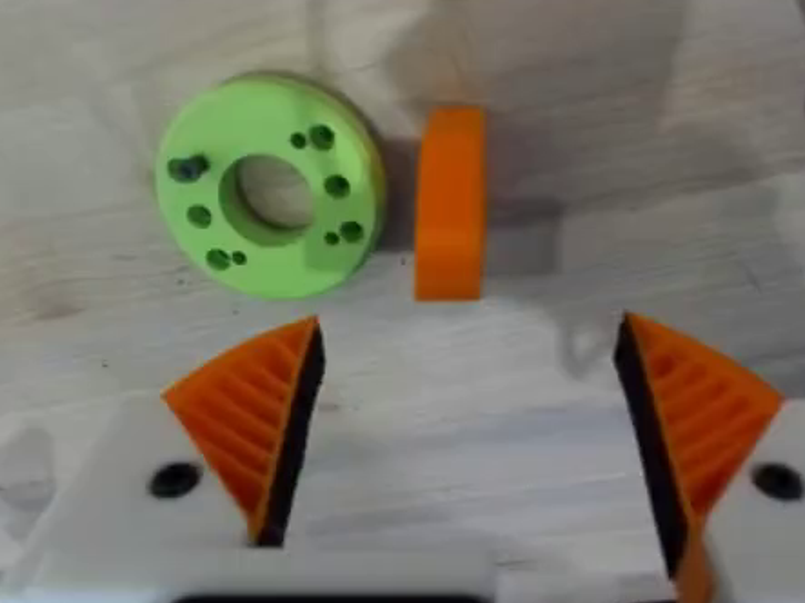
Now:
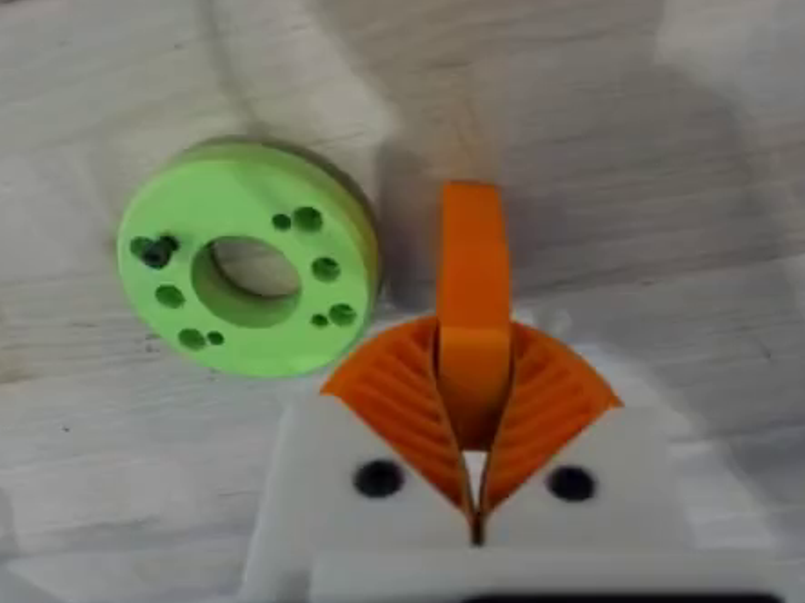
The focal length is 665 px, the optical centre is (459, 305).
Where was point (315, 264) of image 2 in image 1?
[327, 182]
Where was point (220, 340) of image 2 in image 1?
[243, 260]
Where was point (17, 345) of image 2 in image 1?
[65, 279]
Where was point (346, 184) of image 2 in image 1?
[357, 113]
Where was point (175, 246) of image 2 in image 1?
[205, 166]
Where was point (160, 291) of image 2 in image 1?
[191, 211]
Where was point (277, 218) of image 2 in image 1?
[294, 137]
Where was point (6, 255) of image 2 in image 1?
[61, 189]
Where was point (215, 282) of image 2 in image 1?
[240, 210]
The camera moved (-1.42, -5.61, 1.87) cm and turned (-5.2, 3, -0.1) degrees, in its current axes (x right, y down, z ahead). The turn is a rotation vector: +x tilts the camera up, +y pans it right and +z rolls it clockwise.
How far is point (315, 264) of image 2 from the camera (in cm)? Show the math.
In image 1: (327, 182)
Lens distortion: small
With the camera's turn undone = (327, 182) rotated by (5.2, -3, 0.1) degrees = (287, 116)
Shift in y = 116 - 264 = -148 px
Pixels from centre = 116 - 305 = -189 px
Depth = (focal length * move down - pixels from centre * move ahead) / shift = (665 * (-5.61) - (-189) * 1.87) / (-148) = (-3730.65 - (-353.43)) / (-148) = -3377.22 / (-148) = 22.8 cm
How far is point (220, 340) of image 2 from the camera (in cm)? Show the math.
In image 1: (243, 260)
Lens distortion: small
With the camera's turn undone = (243, 260) rotated by (5.2, -3, 0.1) degrees = (201, 197)
Shift in y = 197 - 340 = -143 px
Pixels from centre = 197 - 305 = -108 px
Depth = (focal length * move down - pixels from centre * move ahead) / shift = (665 * (-5.61) - (-108) * 1.87) / (-143) = (-3730.65 - (-201.96)) / (-143) = -3528.69 / (-143) = 24.7 cm
